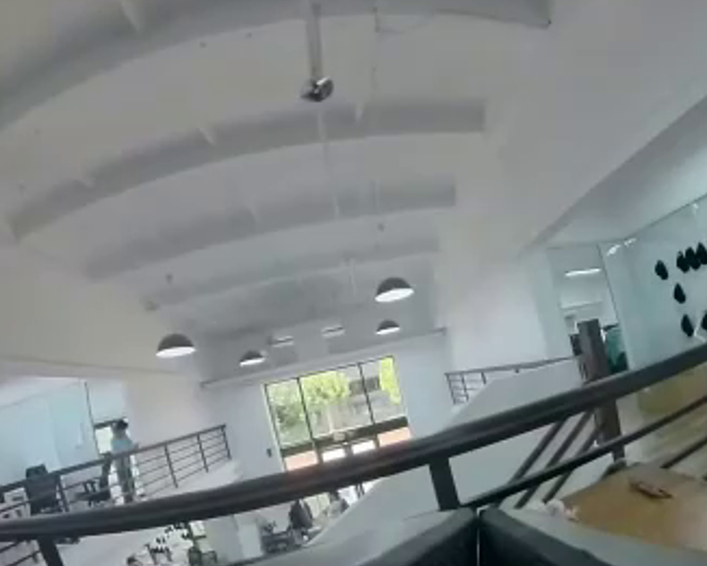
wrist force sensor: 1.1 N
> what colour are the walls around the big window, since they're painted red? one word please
white
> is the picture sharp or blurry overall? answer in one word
blurry
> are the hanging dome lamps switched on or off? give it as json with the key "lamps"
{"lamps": "on"}
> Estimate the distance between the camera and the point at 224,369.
6.63 metres
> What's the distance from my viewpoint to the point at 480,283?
4.55 metres
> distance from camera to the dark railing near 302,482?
0.79 metres
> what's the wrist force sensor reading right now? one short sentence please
the wrist force sensor reads 1.1 N.
